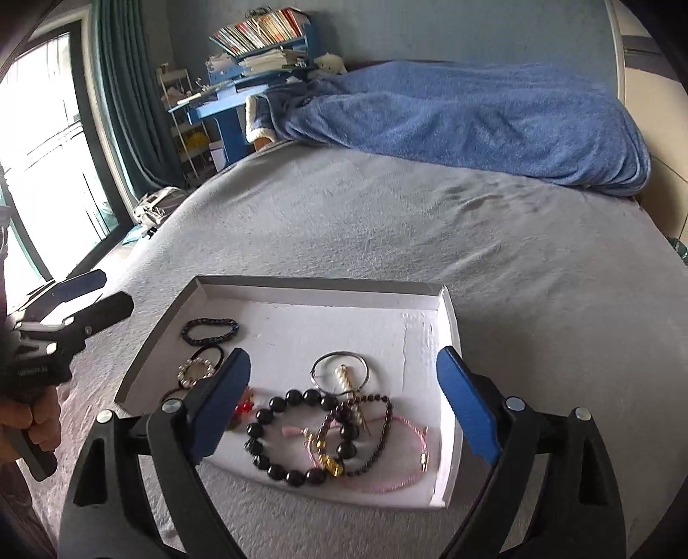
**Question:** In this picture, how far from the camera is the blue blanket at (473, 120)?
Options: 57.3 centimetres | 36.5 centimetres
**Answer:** 57.3 centimetres

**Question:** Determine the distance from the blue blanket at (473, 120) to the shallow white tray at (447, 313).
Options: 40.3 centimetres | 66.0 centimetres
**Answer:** 66.0 centimetres

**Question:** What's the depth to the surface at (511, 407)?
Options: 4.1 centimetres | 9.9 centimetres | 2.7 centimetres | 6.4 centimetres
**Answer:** 6.4 centimetres

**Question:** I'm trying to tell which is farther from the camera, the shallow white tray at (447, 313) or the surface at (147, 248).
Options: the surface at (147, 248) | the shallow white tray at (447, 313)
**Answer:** the surface at (147, 248)

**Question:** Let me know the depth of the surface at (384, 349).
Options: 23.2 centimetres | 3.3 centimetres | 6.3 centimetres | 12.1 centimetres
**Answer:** 23.2 centimetres

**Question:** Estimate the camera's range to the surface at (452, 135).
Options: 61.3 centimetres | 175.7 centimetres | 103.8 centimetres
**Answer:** 61.3 centimetres

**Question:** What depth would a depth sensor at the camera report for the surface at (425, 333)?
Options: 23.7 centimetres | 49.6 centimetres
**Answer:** 23.7 centimetres

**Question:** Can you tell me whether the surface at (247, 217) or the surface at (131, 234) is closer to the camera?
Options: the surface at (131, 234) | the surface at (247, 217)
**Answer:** the surface at (247, 217)

